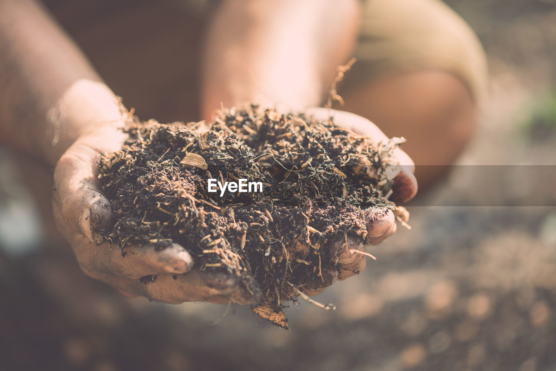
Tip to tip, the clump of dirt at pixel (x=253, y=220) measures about 0.17 m.
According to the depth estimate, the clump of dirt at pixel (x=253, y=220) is 0.31 m from the camera.
